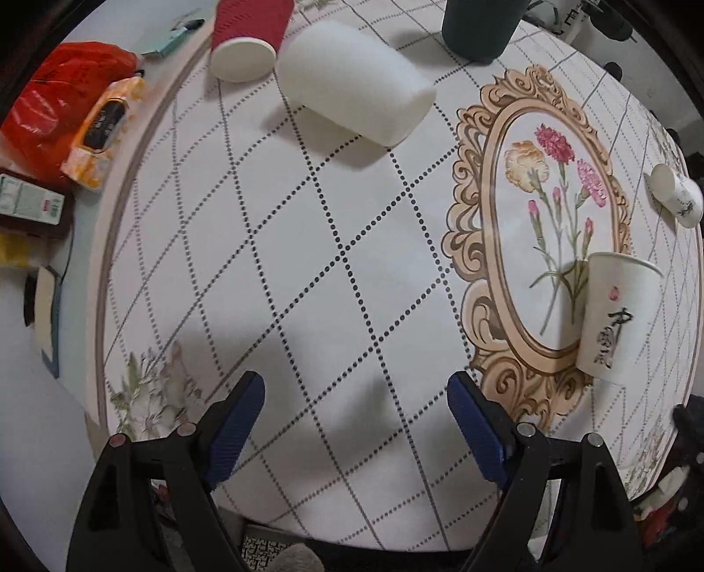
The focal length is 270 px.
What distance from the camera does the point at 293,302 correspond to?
176mm

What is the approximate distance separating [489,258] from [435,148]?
0.090m

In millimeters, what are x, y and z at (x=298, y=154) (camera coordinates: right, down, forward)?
(-42, -106, 177)

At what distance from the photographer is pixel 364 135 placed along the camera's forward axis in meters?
0.154

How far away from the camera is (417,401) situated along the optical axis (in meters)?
0.171

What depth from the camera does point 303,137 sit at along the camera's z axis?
0.581 ft

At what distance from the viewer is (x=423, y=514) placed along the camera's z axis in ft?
0.550

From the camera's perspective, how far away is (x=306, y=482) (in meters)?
0.174

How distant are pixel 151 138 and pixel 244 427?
0.968ft

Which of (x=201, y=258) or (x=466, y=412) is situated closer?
(x=466, y=412)

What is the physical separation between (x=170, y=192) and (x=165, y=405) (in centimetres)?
18.6

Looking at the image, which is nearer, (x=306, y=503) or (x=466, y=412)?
(x=466, y=412)

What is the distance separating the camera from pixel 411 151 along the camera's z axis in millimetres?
173

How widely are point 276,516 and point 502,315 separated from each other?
0.820 feet

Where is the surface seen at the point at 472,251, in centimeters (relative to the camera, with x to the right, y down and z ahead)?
(8.1, -3.2, 17.0)

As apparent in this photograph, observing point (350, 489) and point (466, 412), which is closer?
point (466, 412)

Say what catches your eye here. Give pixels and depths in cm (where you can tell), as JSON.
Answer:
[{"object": "red cup", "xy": [247, 39]}, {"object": "white foam cup", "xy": [356, 83], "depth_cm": 12.0}, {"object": "dark green cup", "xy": [479, 26]}]

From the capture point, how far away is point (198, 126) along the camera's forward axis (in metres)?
0.183
